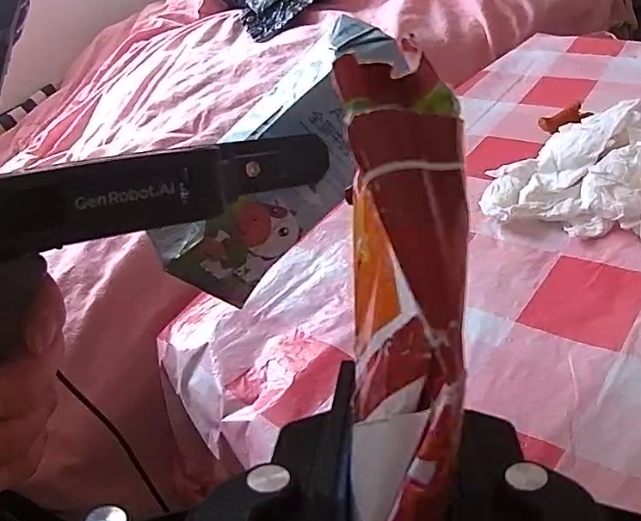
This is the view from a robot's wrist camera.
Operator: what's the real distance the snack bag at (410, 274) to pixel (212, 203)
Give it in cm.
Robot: About 7.8 cm
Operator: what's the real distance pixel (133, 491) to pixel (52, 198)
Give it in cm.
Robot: About 32.3 cm
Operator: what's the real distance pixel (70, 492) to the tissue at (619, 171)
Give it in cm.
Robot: About 41.9 cm
